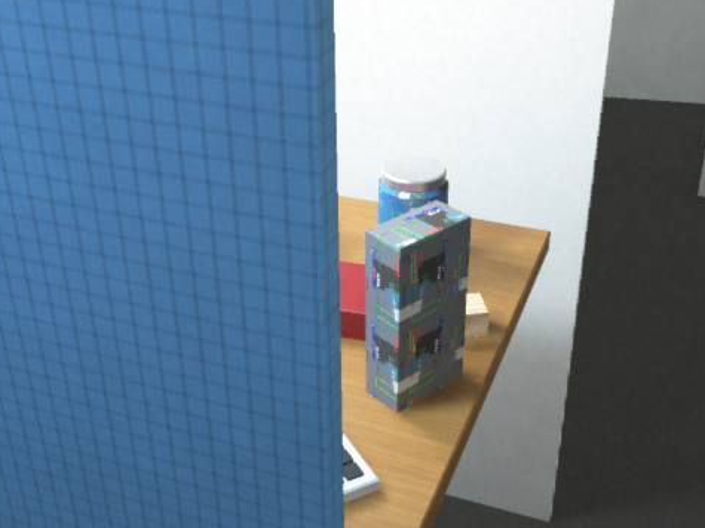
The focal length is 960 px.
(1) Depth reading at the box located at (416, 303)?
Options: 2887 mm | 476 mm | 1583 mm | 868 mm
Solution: 868 mm
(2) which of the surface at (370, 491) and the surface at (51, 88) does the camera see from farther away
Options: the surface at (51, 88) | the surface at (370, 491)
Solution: the surface at (370, 491)
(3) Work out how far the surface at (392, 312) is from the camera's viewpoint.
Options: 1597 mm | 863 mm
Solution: 863 mm
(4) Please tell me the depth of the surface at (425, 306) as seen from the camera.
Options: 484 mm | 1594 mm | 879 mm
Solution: 879 mm
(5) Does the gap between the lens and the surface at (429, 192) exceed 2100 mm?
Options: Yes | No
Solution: No
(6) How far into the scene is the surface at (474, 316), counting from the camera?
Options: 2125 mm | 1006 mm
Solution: 1006 mm
